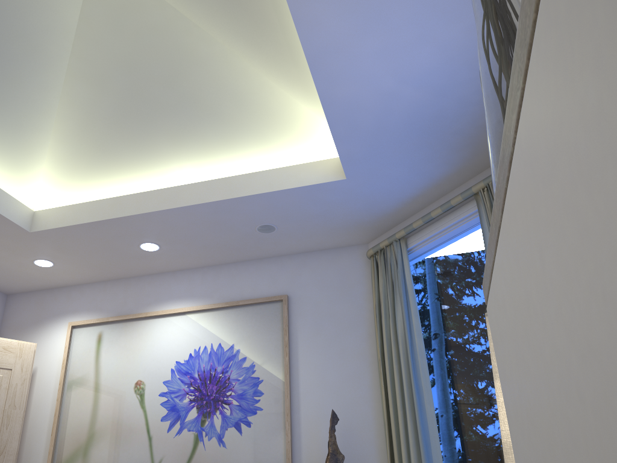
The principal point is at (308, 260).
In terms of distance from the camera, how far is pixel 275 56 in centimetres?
265

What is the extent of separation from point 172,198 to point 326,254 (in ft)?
3.68

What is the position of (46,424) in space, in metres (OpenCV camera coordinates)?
(-1.81, 1.14, 3.68)

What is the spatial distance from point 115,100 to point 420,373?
230 cm

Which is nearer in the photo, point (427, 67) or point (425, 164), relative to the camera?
point (427, 67)

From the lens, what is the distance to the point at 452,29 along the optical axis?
200 centimetres

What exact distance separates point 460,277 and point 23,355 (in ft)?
9.76

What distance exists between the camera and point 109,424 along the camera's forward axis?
3562 millimetres

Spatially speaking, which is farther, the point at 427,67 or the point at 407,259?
the point at 407,259

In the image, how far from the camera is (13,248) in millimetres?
3486

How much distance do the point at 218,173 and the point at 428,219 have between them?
128cm

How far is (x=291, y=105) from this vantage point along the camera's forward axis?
116 inches

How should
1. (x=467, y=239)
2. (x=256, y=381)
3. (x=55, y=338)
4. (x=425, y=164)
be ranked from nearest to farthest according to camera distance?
(x=425, y=164)
(x=467, y=239)
(x=256, y=381)
(x=55, y=338)

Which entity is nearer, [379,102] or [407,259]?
[379,102]

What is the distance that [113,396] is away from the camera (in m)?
3.63

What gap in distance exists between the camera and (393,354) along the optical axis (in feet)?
10.1

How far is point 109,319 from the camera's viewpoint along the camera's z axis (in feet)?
12.7

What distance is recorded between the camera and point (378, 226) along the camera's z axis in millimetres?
3419

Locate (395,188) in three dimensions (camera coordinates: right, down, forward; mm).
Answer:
(491, -401, 3010)

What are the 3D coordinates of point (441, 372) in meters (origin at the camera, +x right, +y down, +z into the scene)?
(0.74, 0.62, 2.96)

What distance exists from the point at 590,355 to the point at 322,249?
346 cm

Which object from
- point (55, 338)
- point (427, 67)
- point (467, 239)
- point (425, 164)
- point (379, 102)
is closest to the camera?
point (427, 67)

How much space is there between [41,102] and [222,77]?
105 cm
